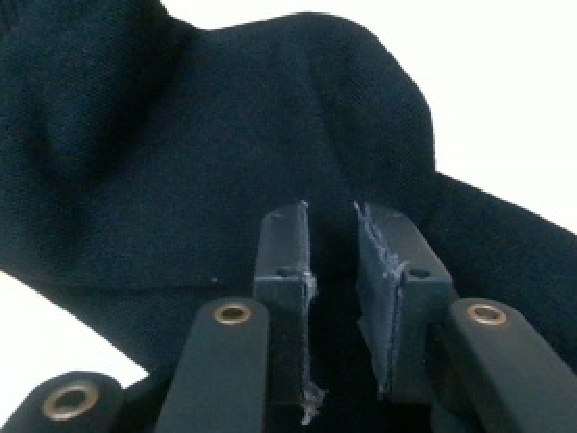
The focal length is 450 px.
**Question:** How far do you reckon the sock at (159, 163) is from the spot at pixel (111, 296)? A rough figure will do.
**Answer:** around 4cm

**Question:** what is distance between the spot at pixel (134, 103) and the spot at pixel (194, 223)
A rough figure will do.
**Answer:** around 4cm

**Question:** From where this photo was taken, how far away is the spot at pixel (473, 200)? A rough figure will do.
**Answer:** around 10cm

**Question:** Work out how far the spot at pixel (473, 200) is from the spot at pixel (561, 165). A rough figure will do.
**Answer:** around 4cm

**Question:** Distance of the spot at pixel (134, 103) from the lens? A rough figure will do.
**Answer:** around 13cm

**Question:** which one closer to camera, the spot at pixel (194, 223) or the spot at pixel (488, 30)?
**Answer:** the spot at pixel (194, 223)

